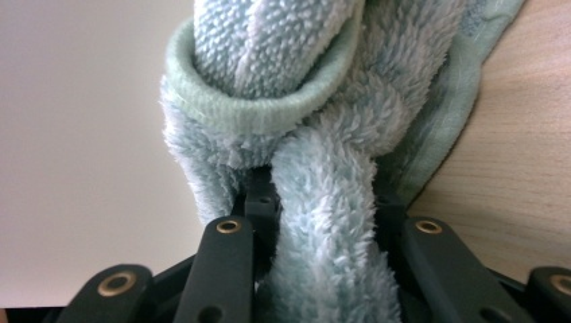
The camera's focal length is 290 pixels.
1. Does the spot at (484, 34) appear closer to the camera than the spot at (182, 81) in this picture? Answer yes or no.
no
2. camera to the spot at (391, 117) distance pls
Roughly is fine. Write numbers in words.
eight centimetres
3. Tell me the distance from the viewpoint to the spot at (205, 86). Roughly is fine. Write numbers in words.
seven centimetres
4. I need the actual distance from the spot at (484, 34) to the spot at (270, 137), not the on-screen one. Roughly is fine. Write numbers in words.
eight centimetres
